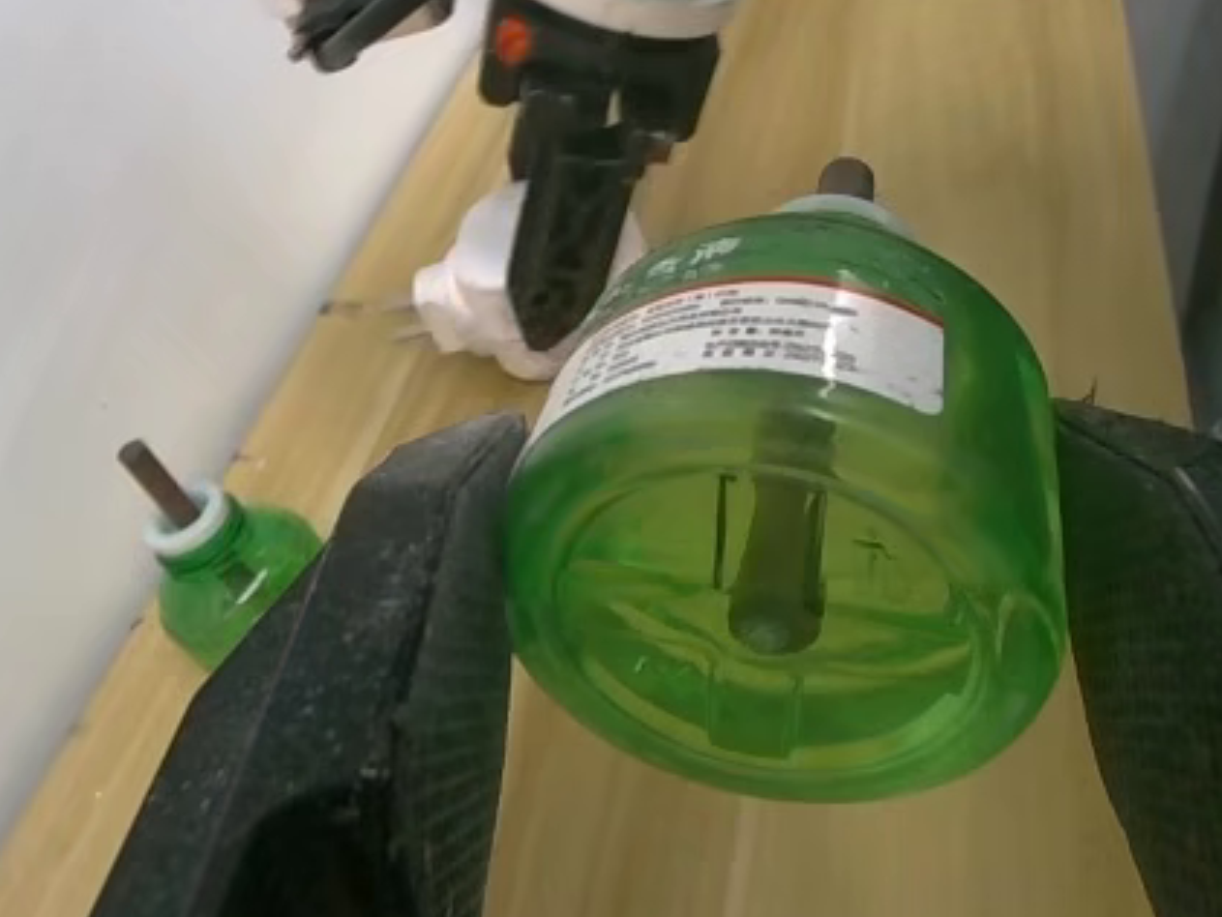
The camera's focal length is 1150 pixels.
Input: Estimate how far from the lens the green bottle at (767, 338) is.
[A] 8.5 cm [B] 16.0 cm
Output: A
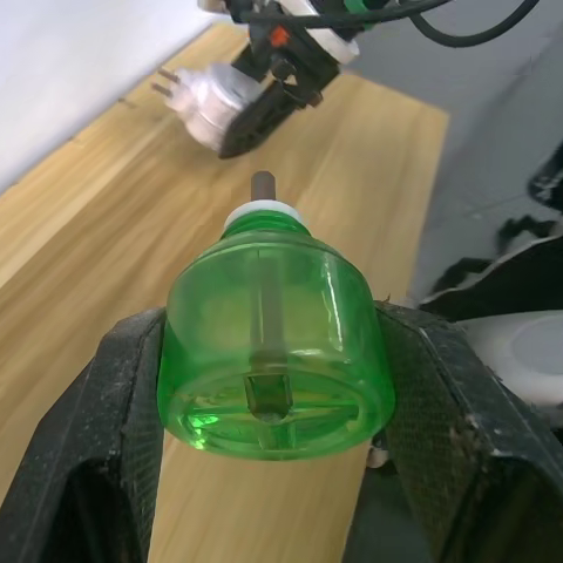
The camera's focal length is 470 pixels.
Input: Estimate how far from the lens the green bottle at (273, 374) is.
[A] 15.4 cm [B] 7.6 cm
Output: B
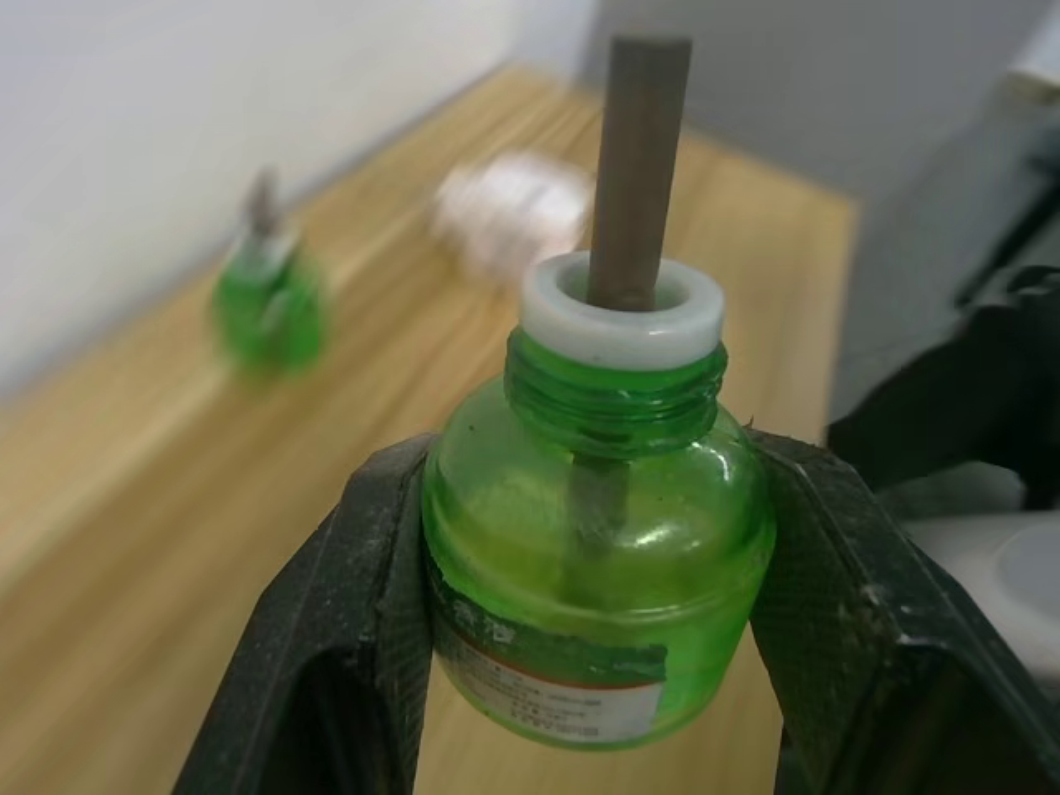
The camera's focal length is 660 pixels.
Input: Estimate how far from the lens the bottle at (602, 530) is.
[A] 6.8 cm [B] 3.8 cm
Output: A
